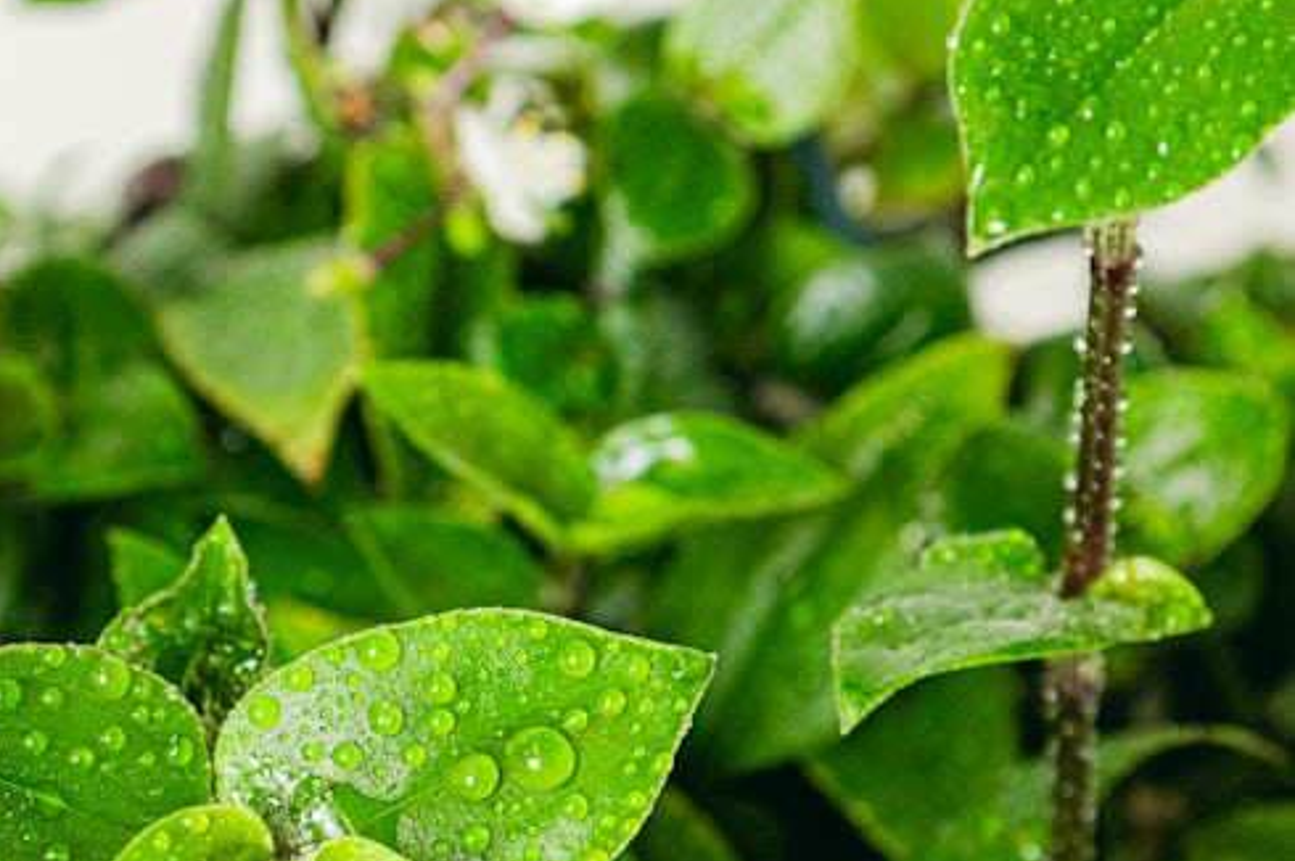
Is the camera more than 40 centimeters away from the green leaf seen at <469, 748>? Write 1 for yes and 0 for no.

0

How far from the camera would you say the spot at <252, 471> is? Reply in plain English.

About 31.2 centimeters.

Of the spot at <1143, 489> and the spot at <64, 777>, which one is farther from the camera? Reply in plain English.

My answer is the spot at <1143, 489>.

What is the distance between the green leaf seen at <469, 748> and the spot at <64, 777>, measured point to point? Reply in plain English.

It's about 2.4 centimeters.

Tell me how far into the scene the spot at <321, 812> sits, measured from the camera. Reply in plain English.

About 19.9 centimeters from the camera.

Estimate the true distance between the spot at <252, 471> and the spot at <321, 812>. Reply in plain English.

Approximately 11.7 centimeters.

